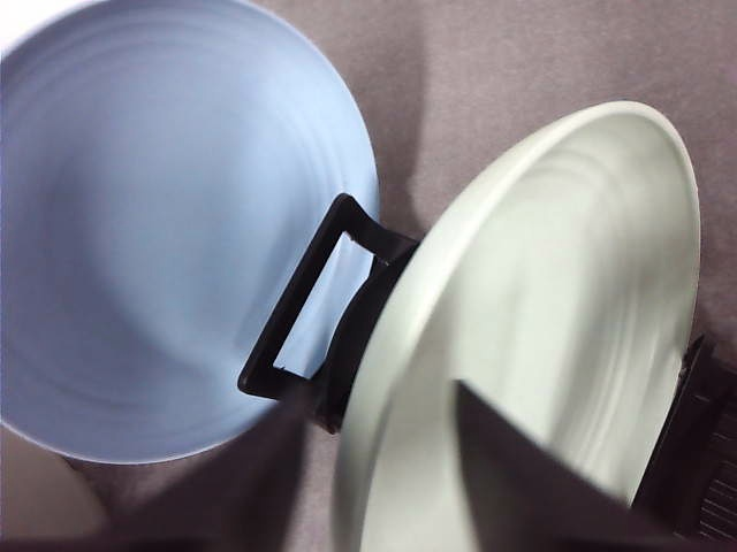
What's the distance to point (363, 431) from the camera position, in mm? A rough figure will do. 100
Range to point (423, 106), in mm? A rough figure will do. 345
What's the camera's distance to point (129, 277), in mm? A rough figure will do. 234
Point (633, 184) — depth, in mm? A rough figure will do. 179
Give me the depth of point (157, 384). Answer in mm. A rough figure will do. 250
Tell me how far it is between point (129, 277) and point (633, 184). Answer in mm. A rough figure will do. 209
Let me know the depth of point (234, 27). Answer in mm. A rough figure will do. 219
